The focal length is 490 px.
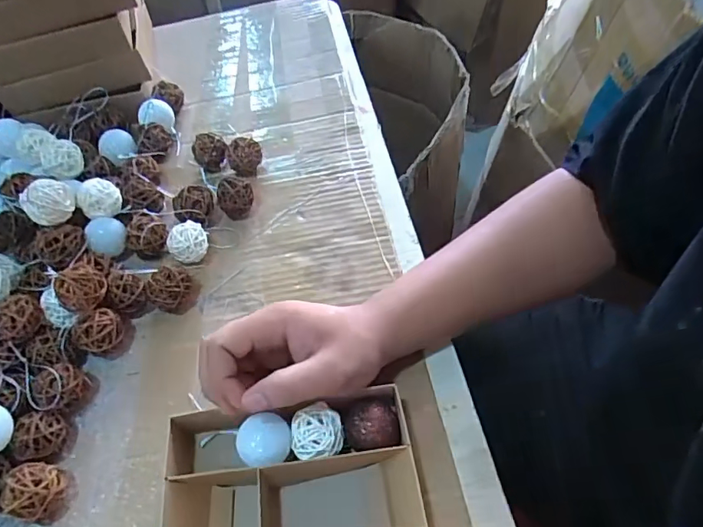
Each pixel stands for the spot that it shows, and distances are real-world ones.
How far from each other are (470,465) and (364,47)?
0.836 metres

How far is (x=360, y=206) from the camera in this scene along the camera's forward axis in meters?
0.490

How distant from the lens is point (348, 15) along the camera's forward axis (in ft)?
2.945

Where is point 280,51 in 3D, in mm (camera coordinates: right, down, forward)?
(-91, -268, 624)

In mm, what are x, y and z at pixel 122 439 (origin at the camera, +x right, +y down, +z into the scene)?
(-179, 137, 364)

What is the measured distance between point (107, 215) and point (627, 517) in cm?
52.9

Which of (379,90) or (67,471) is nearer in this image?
(67,471)

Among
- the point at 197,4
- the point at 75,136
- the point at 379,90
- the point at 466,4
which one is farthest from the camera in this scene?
the point at 466,4

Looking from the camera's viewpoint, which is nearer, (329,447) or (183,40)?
(329,447)

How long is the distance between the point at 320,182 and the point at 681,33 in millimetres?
343

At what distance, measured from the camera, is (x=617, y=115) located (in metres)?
0.384

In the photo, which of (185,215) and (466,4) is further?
(466,4)

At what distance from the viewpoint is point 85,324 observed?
1.247 ft

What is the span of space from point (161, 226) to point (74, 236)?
7.4 centimetres

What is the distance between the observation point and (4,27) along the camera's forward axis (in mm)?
454

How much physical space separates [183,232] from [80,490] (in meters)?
0.222

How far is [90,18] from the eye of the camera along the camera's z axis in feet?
1.564

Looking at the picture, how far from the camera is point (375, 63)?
100.2 centimetres

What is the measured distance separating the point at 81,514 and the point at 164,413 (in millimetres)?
88

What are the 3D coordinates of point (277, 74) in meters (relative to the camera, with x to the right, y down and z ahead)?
(-0.092, -0.230, 0.602)

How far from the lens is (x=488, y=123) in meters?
1.407

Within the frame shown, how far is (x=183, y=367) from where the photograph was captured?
0.401 meters

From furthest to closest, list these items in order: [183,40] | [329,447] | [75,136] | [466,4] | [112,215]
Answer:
[466,4] > [183,40] > [75,136] > [112,215] > [329,447]
